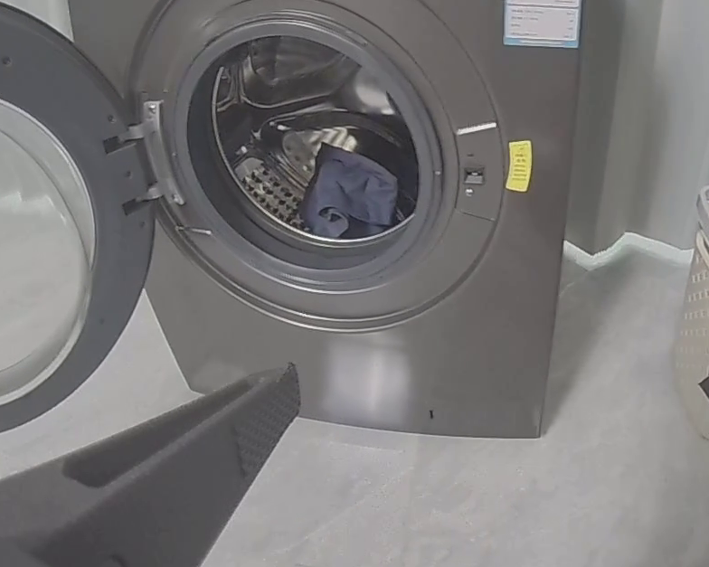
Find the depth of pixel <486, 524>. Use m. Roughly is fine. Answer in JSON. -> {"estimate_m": 0.65}
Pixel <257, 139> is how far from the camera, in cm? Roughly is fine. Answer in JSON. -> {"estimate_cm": 87}
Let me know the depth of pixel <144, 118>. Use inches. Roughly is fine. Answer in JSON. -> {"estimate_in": 22}
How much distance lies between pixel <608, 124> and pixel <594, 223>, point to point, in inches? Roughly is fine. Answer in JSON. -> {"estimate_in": 10}
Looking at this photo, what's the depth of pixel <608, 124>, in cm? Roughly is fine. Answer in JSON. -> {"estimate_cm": 83}
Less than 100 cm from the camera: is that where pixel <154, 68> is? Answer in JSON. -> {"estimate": true}
